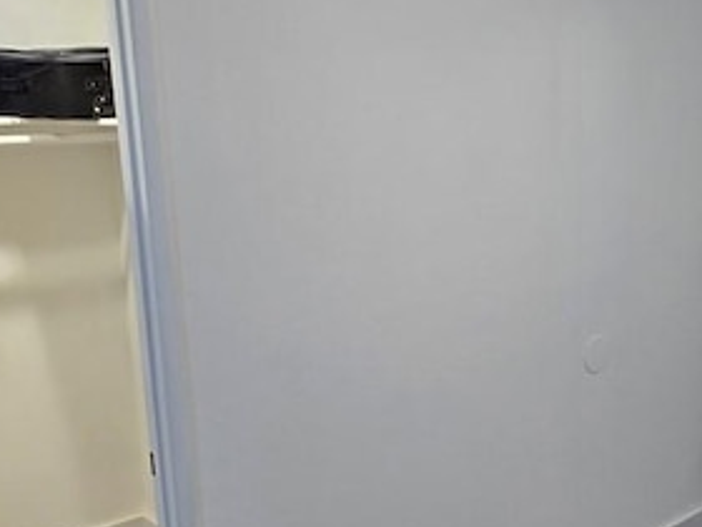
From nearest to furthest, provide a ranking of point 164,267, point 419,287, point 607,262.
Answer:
point 164,267
point 419,287
point 607,262

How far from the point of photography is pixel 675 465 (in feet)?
11.6

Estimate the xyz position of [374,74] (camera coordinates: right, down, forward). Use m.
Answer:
(0.07, -0.48, 2.47)

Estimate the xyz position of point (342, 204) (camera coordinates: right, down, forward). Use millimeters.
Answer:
(-16, -146, 2449)

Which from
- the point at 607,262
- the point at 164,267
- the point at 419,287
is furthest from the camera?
the point at 607,262

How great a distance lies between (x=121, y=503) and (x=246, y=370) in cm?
178

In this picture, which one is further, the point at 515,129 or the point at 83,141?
the point at 83,141

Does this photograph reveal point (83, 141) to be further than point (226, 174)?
Yes

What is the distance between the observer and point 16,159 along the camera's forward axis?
3.48 metres

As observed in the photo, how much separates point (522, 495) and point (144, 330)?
4.58ft

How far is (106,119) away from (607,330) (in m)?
1.80

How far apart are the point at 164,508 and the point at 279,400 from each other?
366mm

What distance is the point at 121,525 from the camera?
12.6 ft

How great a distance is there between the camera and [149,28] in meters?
2.11

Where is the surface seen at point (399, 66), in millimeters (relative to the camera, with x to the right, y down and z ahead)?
(133, -508, 2521)

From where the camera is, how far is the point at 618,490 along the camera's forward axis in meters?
3.32

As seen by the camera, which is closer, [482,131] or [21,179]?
[482,131]

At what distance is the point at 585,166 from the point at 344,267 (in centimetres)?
100

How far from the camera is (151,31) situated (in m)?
2.12

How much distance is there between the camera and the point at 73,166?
360 cm

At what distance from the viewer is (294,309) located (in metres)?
2.40

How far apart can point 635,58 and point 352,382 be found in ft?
4.91

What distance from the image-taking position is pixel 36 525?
366 cm
